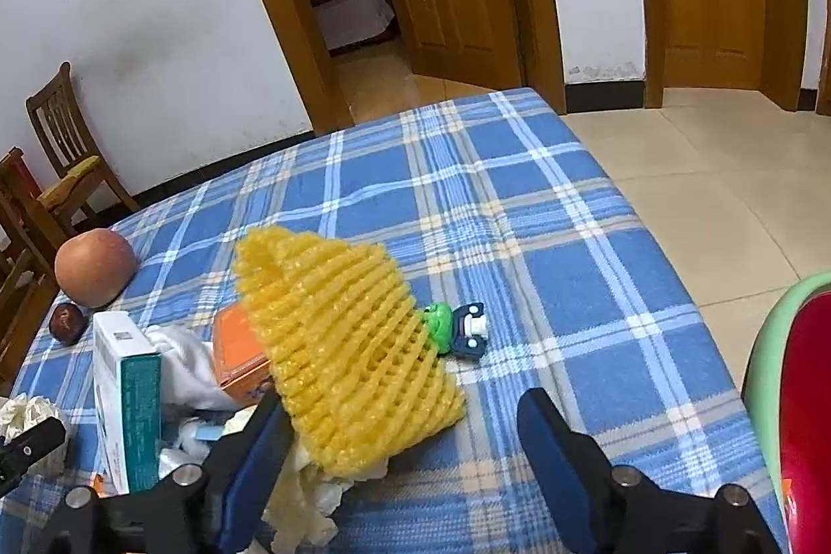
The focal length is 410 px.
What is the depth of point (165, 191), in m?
1.69
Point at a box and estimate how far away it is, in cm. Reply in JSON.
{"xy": [126, 363], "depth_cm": 13.0}
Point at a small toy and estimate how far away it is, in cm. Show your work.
Pixel: (459, 333)
Opposite edges: (454, 355), (455, 309)
Size in pixels = sqrt((455 - 454)**2 + (355 - 309)**2) = 46 px
Actual size ~ 2.1 cm
Depth = focal length * actual size / size in pixels = 410 * 2.1 / 46 = 18.7 cm
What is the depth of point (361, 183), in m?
0.29
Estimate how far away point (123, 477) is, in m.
0.14
